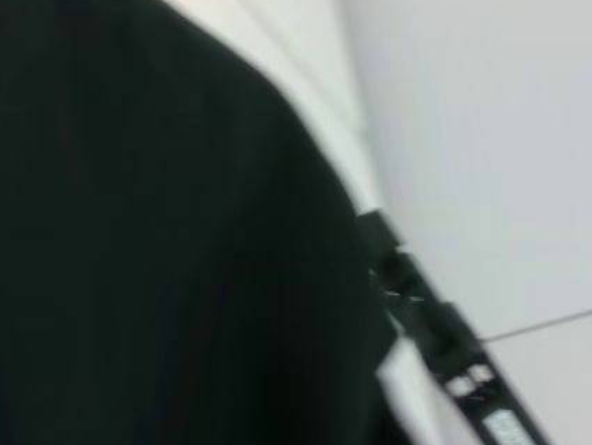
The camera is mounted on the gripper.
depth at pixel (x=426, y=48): 0.748m
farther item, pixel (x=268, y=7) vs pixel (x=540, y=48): pixel (x=540, y=48)
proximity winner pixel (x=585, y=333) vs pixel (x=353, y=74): pixel (x=585, y=333)
